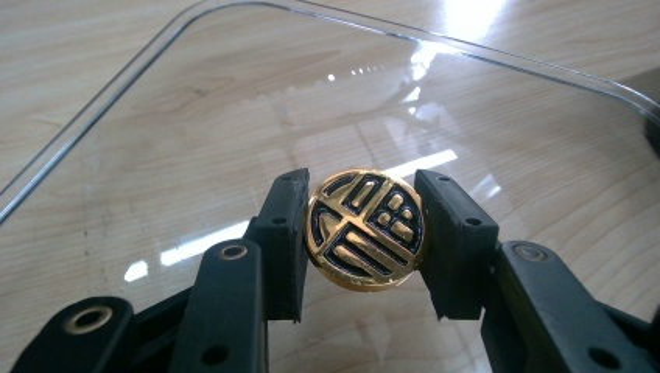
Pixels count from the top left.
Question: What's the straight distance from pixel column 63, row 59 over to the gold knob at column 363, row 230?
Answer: ~25.0 centimeters

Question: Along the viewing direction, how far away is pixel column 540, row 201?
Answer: Around 15.7 centimeters.

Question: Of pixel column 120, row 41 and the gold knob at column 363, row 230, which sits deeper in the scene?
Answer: Pixel column 120, row 41 sits farther back.

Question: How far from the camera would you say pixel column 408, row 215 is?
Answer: The depth is 9.3 centimeters.

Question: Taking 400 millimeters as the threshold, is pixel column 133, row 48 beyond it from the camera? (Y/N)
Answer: N

